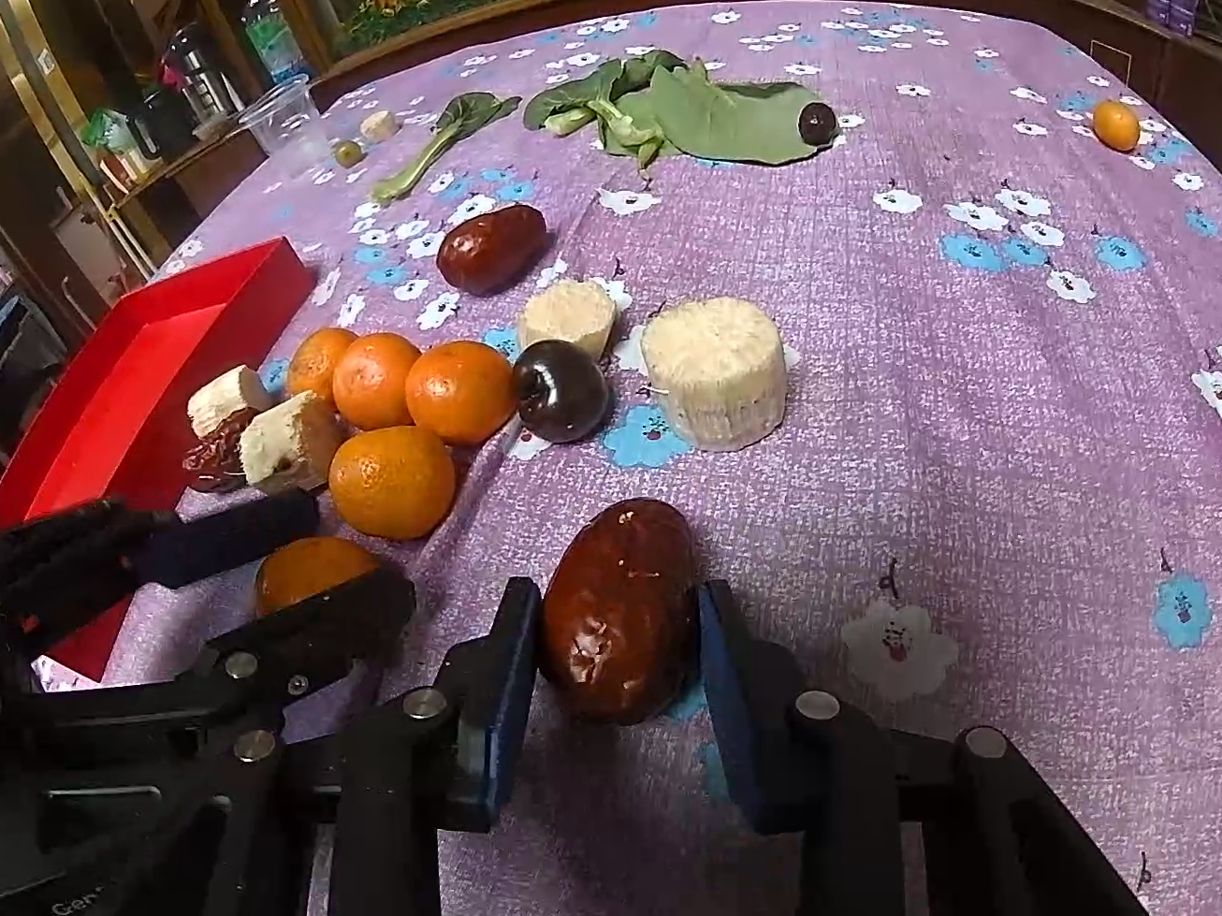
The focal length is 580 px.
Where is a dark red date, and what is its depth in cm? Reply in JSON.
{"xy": [620, 610], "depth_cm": 10.5}
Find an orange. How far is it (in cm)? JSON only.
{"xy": [307, 570], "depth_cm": 13.1}
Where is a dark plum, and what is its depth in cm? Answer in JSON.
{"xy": [561, 390], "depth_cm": 15.6}
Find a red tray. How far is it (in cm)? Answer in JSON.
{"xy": [152, 362], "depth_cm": 29.7}
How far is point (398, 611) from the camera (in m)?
0.128
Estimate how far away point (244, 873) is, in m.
0.042
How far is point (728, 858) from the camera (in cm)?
9.4
